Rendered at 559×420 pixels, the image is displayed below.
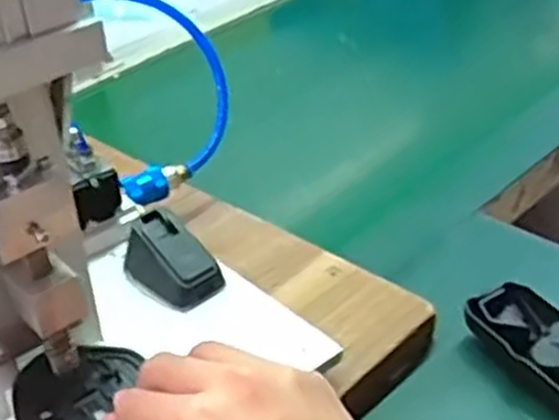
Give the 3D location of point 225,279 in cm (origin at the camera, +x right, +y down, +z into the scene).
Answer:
(-3.6, 4.6, 54.5)

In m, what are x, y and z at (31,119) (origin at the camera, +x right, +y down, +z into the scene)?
(-0.112, -0.041, 0.373)

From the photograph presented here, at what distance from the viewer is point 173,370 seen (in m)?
0.354

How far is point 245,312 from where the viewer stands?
0.530m

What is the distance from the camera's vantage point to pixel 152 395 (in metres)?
0.350

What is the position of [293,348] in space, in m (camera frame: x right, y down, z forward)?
(0.009, 0.084, 0.505)

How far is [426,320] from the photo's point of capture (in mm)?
548

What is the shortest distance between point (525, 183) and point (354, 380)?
1.039 feet

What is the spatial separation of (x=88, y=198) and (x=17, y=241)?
191mm

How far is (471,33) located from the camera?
1.318 metres

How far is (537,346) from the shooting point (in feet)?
1.763

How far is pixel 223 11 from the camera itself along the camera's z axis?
1067 millimetres

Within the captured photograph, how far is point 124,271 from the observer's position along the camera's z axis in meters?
0.560

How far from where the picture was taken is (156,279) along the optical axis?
52.6cm
